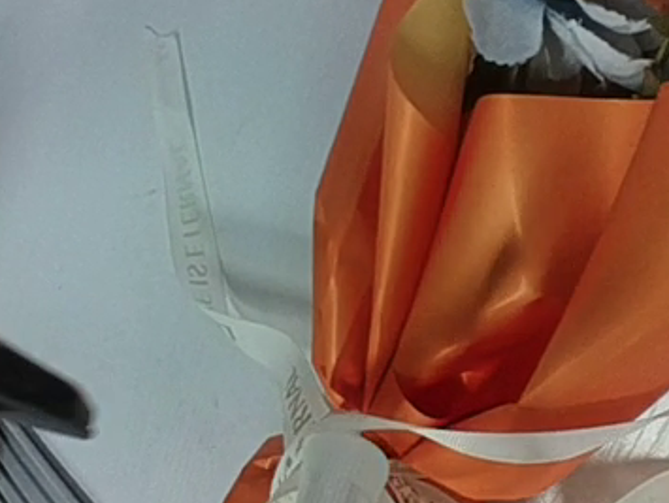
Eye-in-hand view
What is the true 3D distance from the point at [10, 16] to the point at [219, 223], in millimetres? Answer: ~286 mm.
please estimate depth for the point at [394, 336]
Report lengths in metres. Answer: ~0.18 m.
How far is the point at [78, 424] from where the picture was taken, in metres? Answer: ~0.10 m.
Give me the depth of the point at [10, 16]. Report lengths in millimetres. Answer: ~434 mm.
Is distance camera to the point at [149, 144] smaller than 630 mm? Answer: Yes.
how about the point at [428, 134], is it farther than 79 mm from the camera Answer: Yes.
